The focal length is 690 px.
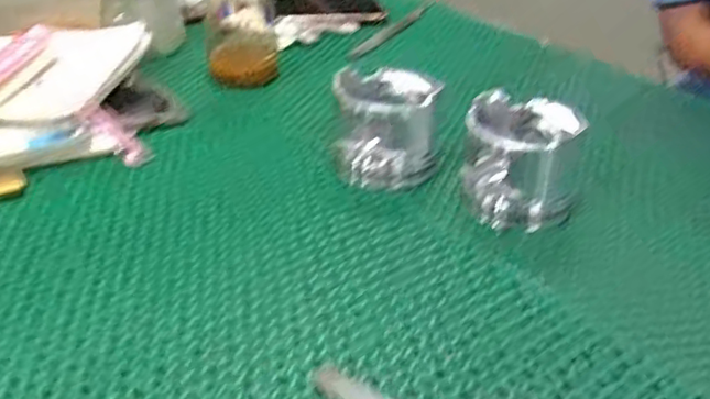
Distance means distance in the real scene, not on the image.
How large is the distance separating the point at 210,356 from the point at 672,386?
0.274 metres

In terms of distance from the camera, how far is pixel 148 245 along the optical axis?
51.3 cm

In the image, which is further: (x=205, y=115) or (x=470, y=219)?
(x=205, y=115)

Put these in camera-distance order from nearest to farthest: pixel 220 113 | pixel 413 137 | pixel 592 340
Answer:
pixel 592 340 → pixel 413 137 → pixel 220 113

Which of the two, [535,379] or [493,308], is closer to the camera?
[535,379]

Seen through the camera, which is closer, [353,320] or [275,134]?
[353,320]

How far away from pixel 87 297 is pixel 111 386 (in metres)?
0.086

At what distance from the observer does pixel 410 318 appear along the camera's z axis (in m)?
0.449

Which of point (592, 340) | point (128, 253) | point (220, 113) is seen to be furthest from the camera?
point (220, 113)

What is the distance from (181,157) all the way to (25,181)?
0.128 metres

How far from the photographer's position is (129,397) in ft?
1.288

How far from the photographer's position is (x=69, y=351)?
0.422 m

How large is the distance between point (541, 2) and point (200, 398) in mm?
1654

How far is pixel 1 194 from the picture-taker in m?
0.557

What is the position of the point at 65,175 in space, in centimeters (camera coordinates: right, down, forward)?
(-24.4, -2.0, 58.5)

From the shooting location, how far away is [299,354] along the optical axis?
42.1 centimetres

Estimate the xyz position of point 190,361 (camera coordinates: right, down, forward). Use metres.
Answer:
(-0.098, 0.097, 0.416)

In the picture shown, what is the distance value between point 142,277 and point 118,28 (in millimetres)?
364

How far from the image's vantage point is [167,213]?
0.552 metres

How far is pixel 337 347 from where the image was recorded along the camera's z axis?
0.427m

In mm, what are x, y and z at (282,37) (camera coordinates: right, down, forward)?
(-90, -200, 859)

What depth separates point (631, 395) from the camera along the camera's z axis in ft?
1.309

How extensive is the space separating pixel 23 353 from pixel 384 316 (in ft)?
0.729
